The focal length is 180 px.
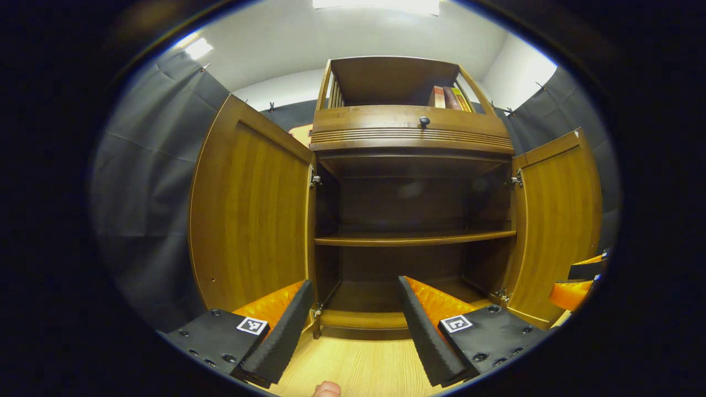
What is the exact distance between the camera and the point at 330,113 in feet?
1.394

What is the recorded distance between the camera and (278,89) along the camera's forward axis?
1536 millimetres

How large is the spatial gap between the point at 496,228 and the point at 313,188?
0.563 m

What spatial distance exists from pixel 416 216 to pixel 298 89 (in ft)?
6.194

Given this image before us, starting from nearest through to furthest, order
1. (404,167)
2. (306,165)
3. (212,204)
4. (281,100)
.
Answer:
(212,204) < (306,165) < (404,167) < (281,100)

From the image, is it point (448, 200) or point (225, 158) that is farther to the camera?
point (448, 200)

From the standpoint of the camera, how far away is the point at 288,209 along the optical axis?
1.031ft

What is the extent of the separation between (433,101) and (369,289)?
3.091 ft

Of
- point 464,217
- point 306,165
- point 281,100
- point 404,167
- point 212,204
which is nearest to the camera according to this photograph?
point 212,204

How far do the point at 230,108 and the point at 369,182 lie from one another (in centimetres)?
59.0

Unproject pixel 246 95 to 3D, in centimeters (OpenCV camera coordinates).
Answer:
(-140.1, -159.5, 160.4)

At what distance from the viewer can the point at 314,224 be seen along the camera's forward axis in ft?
1.353

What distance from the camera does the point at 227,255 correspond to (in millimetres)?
169

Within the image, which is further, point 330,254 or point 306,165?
point 330,254

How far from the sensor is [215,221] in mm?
158

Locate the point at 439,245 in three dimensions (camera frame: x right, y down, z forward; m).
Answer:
(0.378, 0.217, 0.676)

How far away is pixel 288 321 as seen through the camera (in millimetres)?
79

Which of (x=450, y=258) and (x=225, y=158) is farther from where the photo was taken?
(x=450, y=258)

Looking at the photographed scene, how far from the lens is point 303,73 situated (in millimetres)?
1525

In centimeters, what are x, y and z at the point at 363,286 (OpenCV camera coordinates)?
(5.0, 42.8, 69.4)

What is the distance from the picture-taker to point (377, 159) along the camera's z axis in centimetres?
42.9

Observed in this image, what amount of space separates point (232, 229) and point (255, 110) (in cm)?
19.7

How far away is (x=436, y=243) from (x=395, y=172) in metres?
0.338
